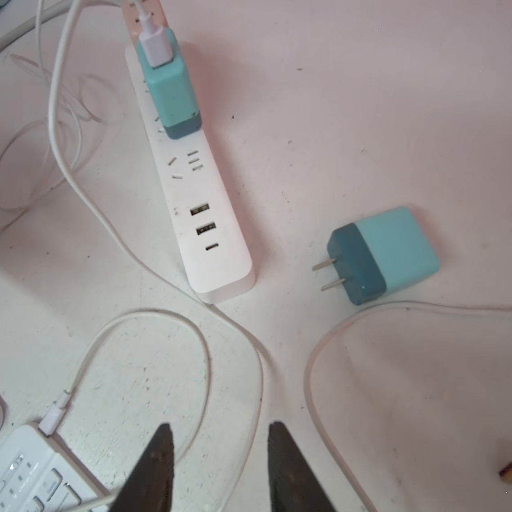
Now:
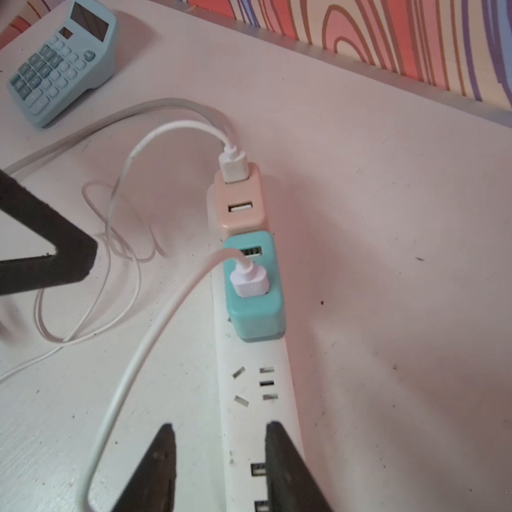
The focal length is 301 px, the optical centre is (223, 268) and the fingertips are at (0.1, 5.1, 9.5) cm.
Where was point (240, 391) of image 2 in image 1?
[175, 171]
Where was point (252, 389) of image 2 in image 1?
[183, 168]
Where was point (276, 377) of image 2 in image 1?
[200, 156]
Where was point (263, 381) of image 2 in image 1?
[191, 160]
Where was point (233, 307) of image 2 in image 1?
[150, 78]
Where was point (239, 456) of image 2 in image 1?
[182, 209]
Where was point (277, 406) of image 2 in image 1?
[204, 171]
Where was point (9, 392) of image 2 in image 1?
out of view
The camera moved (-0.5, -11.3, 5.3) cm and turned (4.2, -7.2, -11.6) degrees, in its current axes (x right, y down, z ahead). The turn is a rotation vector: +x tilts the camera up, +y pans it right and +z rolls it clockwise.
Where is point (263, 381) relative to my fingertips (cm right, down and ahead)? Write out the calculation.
Same point in image 1: (191, 160)
Lens distortion: small, but non-square pixels can throw off triangulation
Estimated depth ≈ 16.4 cm
Right of the camera ≈ 2.2 cm
Down from the camera ≈ 5.8 cm
Offset = (right, down, depth) - fingertips = (2.2, 5.8, 16.4) - (0.1, 5.1, 9.5) = (2.1, 0.7, 6.9) cm
Between the fingers? no
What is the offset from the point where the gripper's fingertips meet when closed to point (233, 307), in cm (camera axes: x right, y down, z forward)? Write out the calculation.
Same point in image 1: (150, 78)
Lens distortion: small, but non-square pixels can throw off triangulation
Estimated depth ≈ 14.0 cm
Right of the camera = (x - centre x) · depth / focal length = (233 - 223) · 14.0 / 301 = 0.5 cm
Down from the camera = (y - centre y) · depth / focal length = (307 - 268) · 14.0 / 301 = 1.8 cm
Offset = (right, down, depth) - fingertips = (0.5, 1.8, 14.0) - (0.1, 5.1, 9.5) = (0.4, -3.3, 4.5) cm
Between the fingers? no
